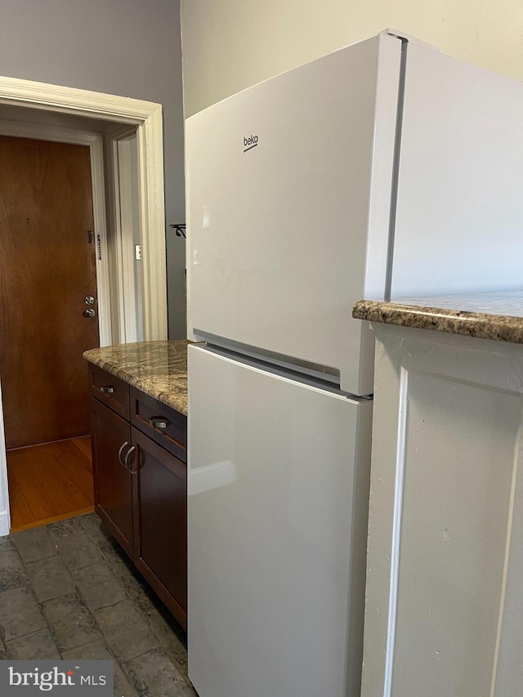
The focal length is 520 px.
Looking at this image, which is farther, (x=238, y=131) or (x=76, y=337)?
(x=76, y=337)

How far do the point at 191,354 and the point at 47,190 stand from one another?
8.67 feet

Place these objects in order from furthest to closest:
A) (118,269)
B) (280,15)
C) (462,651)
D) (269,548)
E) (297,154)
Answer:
(118,269) → (280,15) → (269,548) → (297,154) → (462,651)

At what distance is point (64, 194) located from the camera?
345 cm

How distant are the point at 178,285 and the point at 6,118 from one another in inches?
62.5

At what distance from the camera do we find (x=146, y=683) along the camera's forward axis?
1.63 metres

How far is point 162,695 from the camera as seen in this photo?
1590 millimetres

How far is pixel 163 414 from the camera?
168cm

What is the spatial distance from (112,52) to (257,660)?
247 centimetres

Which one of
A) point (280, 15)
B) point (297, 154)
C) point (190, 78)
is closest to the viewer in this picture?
point (297, 154)

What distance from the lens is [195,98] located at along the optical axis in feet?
8.20

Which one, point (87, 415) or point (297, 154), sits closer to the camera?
point (297, 154)

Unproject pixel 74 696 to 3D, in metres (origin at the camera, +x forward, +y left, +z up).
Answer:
(1.58, 0.57, -1.06)

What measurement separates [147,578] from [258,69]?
2000 mm

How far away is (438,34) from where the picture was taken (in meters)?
1.30

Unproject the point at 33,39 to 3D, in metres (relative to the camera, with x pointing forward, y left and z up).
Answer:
(2.17, 0.96, 1.30)

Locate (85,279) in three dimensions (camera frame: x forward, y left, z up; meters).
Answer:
(3.59, 1.23, 0.48)

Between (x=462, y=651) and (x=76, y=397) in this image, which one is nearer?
(x=462, y=651)

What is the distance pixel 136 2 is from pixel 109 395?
181 cm

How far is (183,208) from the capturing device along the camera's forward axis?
2676 mm

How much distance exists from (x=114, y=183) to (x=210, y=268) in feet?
8.16

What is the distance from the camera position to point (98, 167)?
3.46 metres

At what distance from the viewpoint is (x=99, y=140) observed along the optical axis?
3.42m
